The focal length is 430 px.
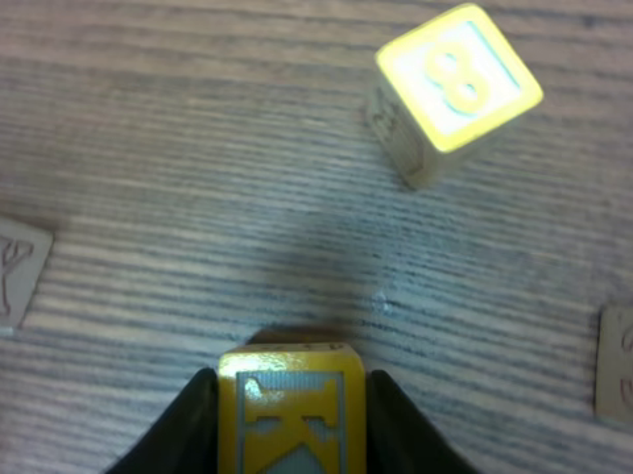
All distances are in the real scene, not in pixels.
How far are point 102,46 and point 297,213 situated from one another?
0.087 m

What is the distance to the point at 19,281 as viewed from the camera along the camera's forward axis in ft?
0.379

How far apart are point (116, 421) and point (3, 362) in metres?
0.038

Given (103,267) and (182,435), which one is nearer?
(182,435)

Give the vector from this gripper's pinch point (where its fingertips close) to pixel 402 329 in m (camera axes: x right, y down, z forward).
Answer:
(0.027, -0.009, 0.024)

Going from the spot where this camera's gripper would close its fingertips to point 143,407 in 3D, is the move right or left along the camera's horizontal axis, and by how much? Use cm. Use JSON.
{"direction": "left", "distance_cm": 4.5}

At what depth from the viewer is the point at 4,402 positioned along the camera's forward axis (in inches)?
4.57

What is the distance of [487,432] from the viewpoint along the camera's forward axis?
114 millimetres

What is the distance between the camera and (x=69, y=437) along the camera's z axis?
0.114m

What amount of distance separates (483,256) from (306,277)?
0.051m

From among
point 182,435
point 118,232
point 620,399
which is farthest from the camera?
point 118,232

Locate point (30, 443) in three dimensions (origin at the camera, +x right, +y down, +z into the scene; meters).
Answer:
(-0.078, 0.057, 0.114)

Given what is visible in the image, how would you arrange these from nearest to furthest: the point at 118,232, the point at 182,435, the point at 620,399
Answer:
the point at 182,435 → the point at 620,399 → the point at 118,232

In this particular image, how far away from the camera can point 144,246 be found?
12.4cm

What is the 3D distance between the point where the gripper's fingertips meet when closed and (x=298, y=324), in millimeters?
27

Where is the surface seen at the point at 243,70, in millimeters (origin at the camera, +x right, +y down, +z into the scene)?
(-23, -53, 136)

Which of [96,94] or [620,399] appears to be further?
[96,94]

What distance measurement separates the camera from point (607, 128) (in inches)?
5.13

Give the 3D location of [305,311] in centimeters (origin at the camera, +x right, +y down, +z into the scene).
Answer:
(-0.3, 2.1, 12.1)

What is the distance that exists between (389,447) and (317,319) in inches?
2.07

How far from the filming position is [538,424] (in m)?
0.114

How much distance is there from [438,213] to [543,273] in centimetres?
3.4

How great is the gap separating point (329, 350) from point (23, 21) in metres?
0.149

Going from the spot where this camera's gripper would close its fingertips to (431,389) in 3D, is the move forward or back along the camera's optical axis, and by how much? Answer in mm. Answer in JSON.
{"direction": "forward", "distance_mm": 21}

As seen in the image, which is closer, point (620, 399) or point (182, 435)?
point (182, 435)

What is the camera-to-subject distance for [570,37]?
0.448ft

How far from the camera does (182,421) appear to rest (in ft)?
0.225
